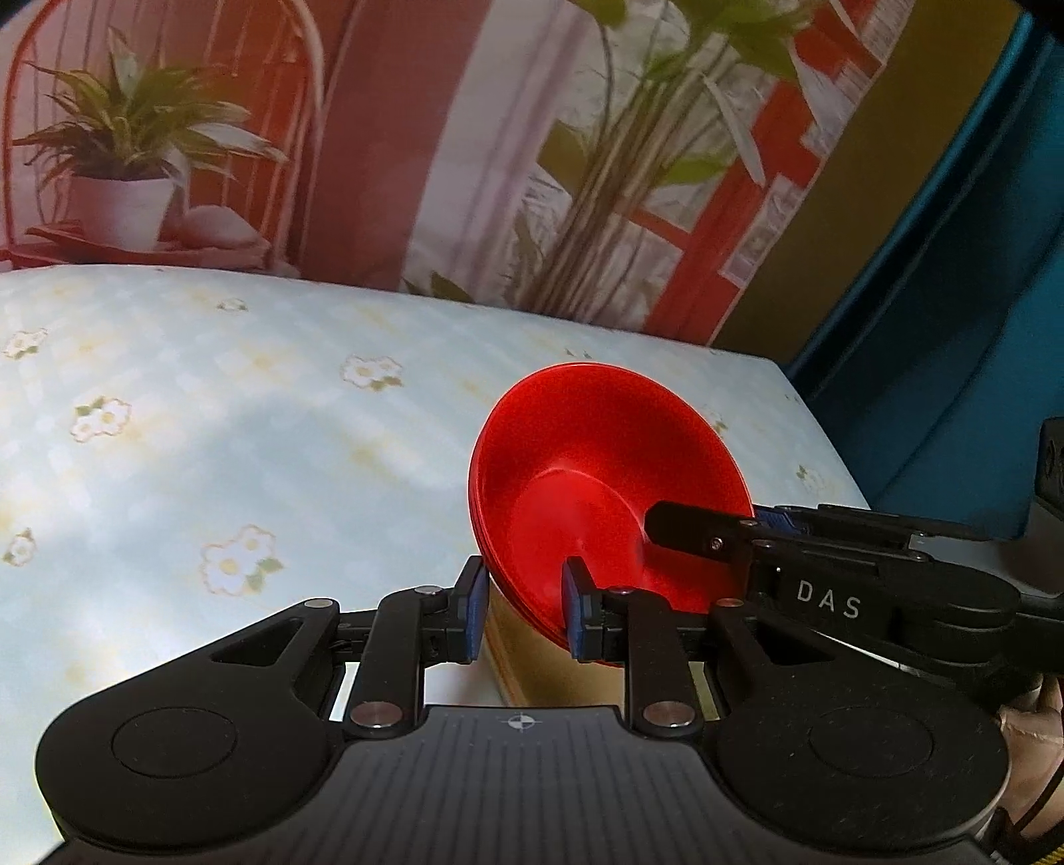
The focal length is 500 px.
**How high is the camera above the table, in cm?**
24.8

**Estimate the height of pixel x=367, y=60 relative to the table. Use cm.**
19.9

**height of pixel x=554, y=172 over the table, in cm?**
13.0

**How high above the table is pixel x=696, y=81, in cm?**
28.0

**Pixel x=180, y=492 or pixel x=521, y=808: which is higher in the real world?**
pixel x=521, y=808

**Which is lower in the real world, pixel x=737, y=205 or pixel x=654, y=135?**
pixel x=737, y=205

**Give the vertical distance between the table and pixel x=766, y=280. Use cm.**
10.2

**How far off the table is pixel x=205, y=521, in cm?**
0.0

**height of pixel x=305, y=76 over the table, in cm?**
17.6

